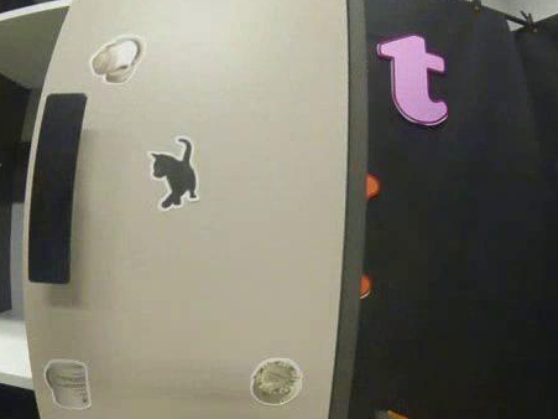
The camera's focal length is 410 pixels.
Q: Depth of the point at x=333, y=101 from the viewer?
A: approx. 0.315 m
Q: The point at x=71, y=186 is how far from the camera?
A: approx. 0.226 m
Q: Please tell me the depth of the point at x=256, y=360 as seen from the camera.
A: approx. 0.284 m
Q: How far is the point at x=234, y=282 from me, looking through this camera?
A: approx. 0.285 m
Q: Judging by depth only, is the point at x=316, y=112 nearer to the viewer than the point at x=370, y=51? (Y/N)
A: Y
Q: If you stretched a string from the point at x=316, y=112 straight to the point at x=71, y=186, how long would it be?
A: approx. 0.194 m
